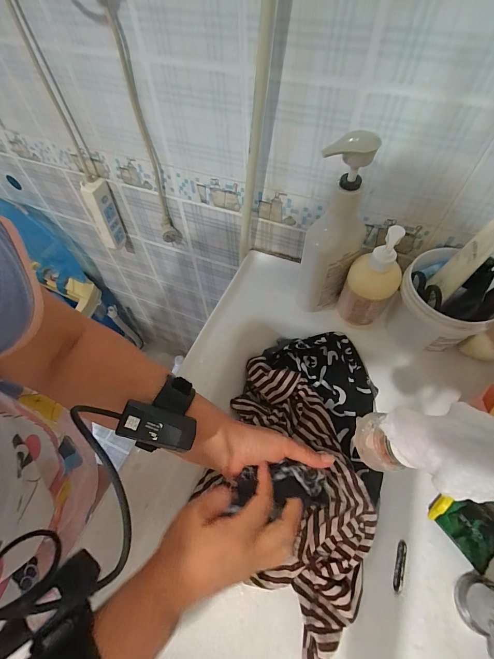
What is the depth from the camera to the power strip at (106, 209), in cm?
68.1
